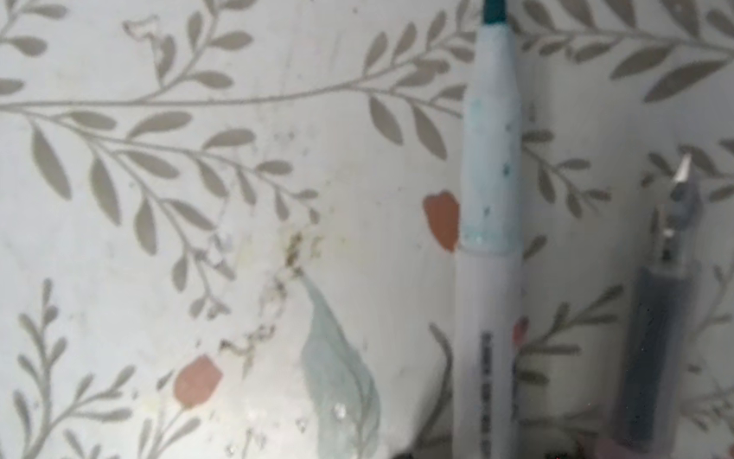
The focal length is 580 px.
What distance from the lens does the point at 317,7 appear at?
0.279 ft

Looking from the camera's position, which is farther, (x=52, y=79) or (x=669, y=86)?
(x=52, y=79)

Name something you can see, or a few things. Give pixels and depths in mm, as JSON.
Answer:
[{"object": "teal-tipped pen", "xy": [488, 153], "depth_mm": 81}]

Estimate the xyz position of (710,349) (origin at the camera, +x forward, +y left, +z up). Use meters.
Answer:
(0.085, -0.054, -0.018)

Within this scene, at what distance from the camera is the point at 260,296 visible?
101 mm

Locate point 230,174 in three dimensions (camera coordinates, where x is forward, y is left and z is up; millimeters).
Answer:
(96, 20, 9)

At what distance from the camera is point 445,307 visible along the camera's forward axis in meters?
0.09

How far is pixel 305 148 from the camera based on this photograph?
0.09 metres

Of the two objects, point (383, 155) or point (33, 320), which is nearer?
point (383, 155)

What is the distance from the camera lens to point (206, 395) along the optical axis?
0.11 meters

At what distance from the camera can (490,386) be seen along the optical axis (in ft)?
0.30

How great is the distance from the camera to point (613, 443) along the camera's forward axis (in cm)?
8.9

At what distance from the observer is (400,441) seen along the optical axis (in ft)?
0.34

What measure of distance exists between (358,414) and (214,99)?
2.09 inches

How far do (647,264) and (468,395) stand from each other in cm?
3.4

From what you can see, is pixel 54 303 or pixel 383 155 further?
pixel 54 303

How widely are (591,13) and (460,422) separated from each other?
0.06m
